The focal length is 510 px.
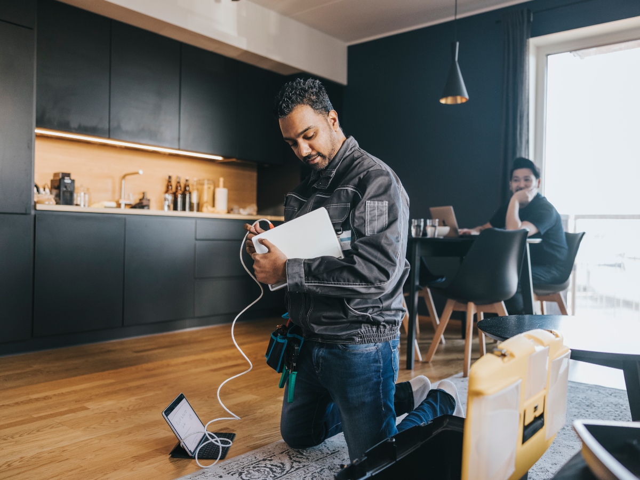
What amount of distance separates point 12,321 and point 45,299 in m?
0.21

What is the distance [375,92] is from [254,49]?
1324mm

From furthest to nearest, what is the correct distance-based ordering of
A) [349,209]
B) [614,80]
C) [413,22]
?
[413,22], [614,80], [349,209]

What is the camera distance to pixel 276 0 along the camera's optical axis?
163 inches

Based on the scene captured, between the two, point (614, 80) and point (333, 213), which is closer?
point (333, 213)

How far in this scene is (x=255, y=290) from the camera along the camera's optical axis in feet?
14.1

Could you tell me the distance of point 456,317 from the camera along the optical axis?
14.5 feet

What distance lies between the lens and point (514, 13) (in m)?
3.99

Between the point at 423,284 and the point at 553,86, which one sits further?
the point at 553,86

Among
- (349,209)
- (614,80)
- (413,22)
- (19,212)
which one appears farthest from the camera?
(413,22)

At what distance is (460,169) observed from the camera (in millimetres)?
4387

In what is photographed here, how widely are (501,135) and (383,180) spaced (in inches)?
120

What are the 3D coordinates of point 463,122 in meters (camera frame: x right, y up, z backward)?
(1.23, 1.01, -4.36)

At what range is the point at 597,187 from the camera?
12.6 ft

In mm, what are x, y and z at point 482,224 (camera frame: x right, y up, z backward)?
(1370, 132, -4254)

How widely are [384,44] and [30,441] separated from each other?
4.34 metres

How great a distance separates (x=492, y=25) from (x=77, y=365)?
13.0 ft

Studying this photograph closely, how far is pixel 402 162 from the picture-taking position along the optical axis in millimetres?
4770

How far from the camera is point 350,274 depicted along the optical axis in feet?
4.22

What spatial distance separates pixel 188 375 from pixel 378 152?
3.06 meters

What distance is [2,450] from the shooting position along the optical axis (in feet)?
5.50

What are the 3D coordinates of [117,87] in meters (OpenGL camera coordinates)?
(-1.41, 1.06, -3.52)
